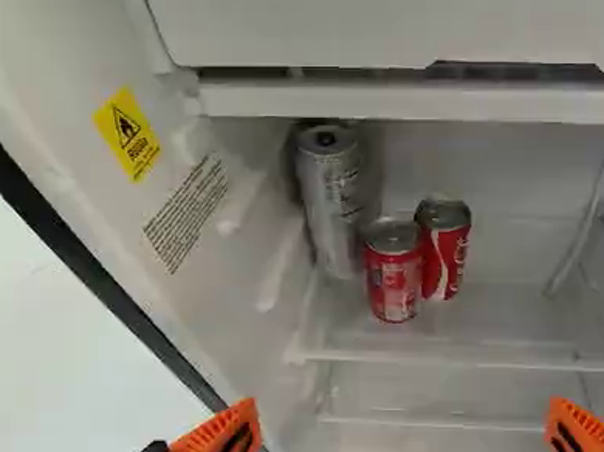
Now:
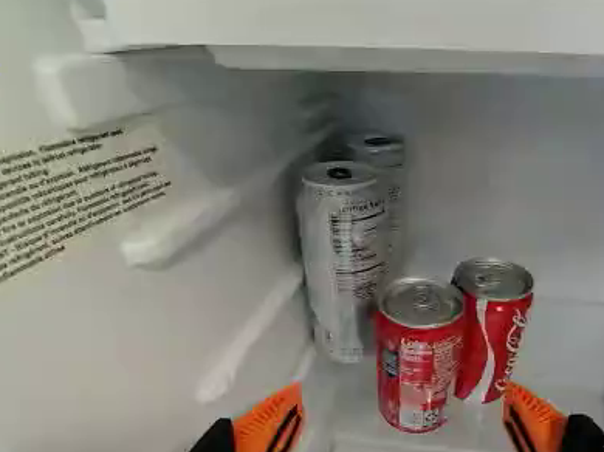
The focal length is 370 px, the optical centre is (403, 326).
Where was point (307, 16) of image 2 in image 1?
[317, 106]
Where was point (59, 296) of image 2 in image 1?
[201, 259]
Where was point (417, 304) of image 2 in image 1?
[390, 238]
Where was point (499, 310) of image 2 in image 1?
[447, 237]
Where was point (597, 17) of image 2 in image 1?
[463, 106]
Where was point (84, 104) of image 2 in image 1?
[194, 150]
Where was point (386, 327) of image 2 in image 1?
[370, 254]
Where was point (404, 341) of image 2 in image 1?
[384, 263]
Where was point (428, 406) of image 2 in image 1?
[404, 305]
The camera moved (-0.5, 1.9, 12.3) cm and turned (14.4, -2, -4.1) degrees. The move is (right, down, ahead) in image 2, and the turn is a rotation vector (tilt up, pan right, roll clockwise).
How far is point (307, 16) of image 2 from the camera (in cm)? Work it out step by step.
Same point in image 1: (317, 106)
Lens distortion: small
Without the rotation = (317, 106) rotated by (-14.4, 2, 4.1) degrees = (350, 214)
Disparity in y = 214 - 16 = 198 px
Pixels from centre = 214 - 326 = -112 px
Depth = (focal length * move down - pixels from centre * move ahead) / disparity = (370 * 1.9 - (-112) * 12.3) / 198 = (703 - (-1377.6)) / 198 = 2080.6 / 198 = 10.5 cm
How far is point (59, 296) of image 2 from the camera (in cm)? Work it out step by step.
Same point in image 1: (201, 259)
Lens distortion: small
Without the rotation = (201, 259) rotated by (-14.4, 2, 4.1) degrees = (223, 340)
Disparity in x = 223 - 59 = 164 px
Pixels from centre = 223 - 403 = -180 px
Depth = (focal length * move right - pixels from centre * move ahead) / disparity = (370 * (-0.5) - (-180) * 12.3) / 164 = (-185 - (-2214)) / 164 = 2029 / 164 = 12.4 cm
